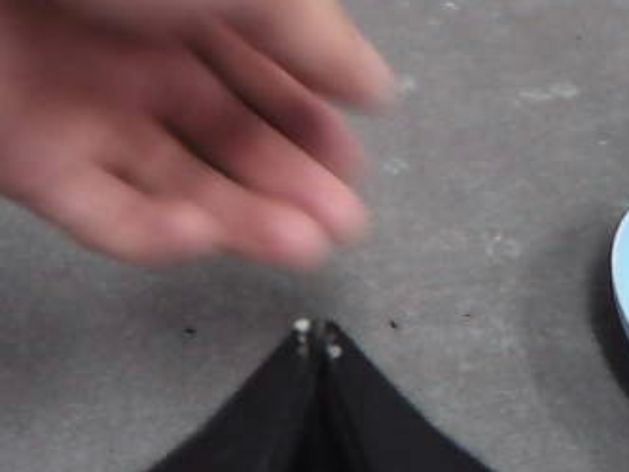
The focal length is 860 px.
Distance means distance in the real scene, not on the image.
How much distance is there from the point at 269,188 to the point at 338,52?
0.044 metres

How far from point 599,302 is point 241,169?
18.2 centimetres

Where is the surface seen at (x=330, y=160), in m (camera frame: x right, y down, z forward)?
(0.004, -0.019, 0.211)

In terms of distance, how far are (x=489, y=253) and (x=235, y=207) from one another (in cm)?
18.1

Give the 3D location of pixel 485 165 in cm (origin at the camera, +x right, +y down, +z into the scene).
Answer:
(8.1, -3.3, 40.7)

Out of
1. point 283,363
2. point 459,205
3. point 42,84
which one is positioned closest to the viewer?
point 283,363

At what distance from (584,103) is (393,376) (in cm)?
23.4

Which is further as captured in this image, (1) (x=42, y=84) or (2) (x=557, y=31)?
(2) (x=557, y=31)

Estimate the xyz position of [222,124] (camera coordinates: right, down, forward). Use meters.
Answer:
(-0.022, -0.026, 0.200)

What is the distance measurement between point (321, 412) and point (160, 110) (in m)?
0.100

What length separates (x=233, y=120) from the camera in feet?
0.661

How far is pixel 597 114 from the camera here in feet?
1.475

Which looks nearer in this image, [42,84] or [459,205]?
[42,84]

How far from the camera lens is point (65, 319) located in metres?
0.317

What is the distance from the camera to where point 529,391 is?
0.292 metres

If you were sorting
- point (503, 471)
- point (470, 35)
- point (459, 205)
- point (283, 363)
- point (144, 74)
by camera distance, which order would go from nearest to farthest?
point (283, 363) → point (144, 74) → point (503, 471) → point (459, 205) → point (470, 35)

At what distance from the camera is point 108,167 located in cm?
18.3

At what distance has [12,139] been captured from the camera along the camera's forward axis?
161 millimetres

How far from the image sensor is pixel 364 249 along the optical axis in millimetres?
353

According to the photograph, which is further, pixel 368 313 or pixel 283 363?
pixel 368 313

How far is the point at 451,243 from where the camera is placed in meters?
0.357

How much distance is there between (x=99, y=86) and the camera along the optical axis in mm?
174

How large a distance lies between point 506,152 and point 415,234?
0.085 m
